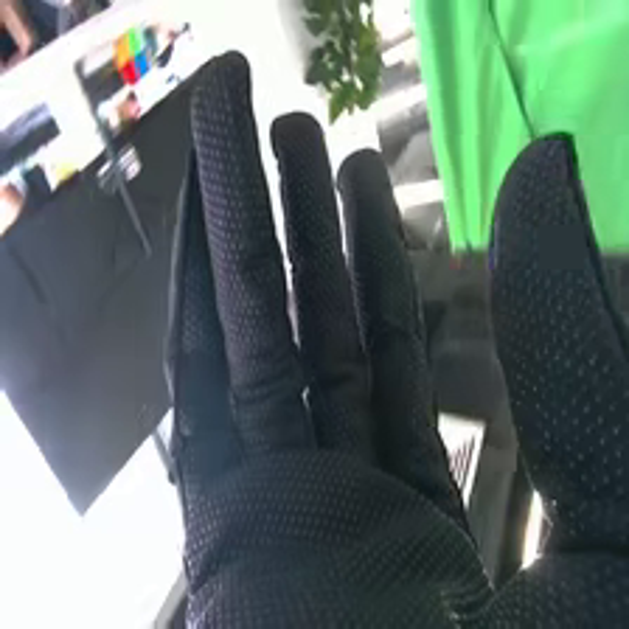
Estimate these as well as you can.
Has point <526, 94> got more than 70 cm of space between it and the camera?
yes

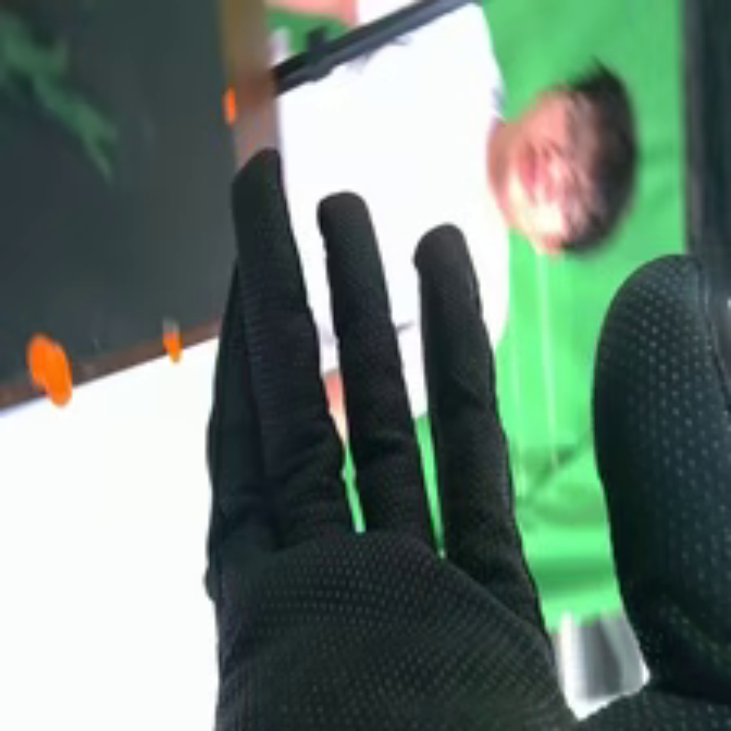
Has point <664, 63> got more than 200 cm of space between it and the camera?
no

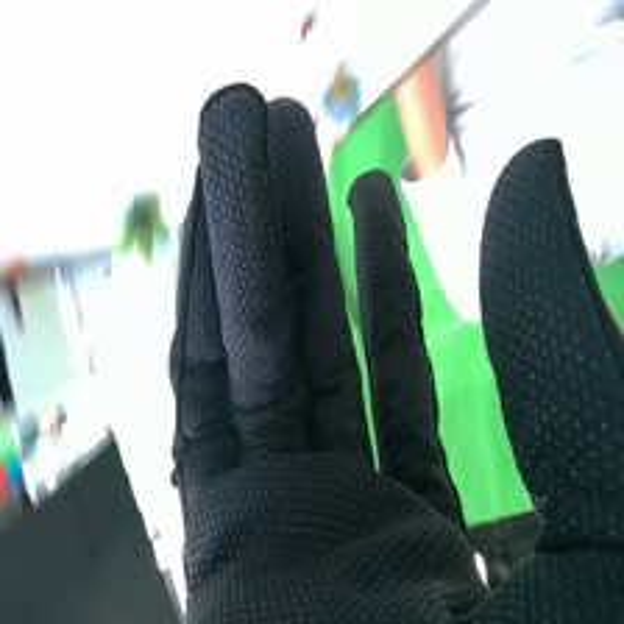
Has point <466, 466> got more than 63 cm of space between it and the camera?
yes

